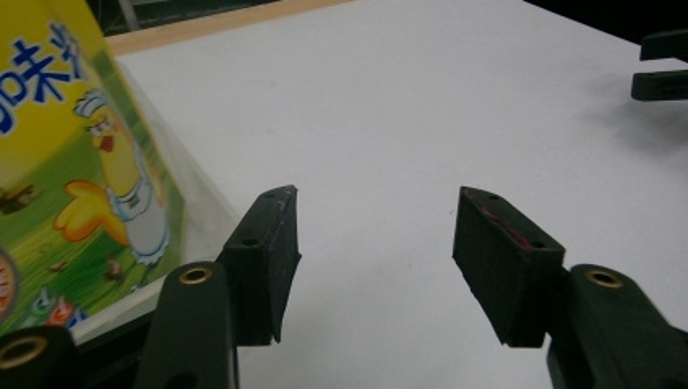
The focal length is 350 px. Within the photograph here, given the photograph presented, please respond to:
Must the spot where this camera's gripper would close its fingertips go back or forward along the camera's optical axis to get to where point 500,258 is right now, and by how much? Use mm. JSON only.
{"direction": "back", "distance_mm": 35}

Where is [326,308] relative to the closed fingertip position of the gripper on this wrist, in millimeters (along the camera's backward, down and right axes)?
(-76, 54, -19)

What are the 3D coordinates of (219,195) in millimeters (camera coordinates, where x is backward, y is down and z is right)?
(-236, 0, -84)

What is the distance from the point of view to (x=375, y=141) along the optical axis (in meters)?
0.282

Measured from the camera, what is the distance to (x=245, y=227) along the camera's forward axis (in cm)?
8.1

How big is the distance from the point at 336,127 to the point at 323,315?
0.522 ft

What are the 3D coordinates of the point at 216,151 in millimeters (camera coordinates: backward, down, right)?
(-264, -33, -96)

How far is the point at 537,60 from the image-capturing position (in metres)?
0.390

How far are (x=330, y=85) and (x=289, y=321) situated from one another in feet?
0.745

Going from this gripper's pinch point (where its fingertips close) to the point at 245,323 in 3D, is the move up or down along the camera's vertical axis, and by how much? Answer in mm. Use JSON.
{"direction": "down", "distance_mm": 21}

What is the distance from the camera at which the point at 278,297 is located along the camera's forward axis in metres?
0.082

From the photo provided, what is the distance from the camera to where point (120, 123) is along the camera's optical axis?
0.145 m

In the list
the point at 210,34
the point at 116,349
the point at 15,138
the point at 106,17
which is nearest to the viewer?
the point at 116,349

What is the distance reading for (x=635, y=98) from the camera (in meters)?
0.296

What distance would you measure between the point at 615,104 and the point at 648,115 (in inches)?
1.12

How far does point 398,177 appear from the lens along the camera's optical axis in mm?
258

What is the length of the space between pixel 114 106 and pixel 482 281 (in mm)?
151

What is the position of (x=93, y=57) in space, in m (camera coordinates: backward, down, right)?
(-0.133, -0.052, -0.096)

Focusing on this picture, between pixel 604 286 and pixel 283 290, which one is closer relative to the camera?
pixel 604 286

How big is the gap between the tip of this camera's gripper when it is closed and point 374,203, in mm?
128

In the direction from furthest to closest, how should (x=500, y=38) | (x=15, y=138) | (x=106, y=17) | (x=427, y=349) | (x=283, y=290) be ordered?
(x=106, y=17)
(x=500, y=38)
(x=427, y=349)
(x=15, y=138)
(x=283, y=290)

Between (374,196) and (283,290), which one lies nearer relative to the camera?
(283,290)

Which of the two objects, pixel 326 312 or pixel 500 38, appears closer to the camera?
pixel 326 312

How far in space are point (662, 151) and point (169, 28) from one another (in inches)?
20.91

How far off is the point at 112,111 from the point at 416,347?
17.6 centimetres

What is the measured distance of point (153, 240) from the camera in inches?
6.38

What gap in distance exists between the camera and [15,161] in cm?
11.2
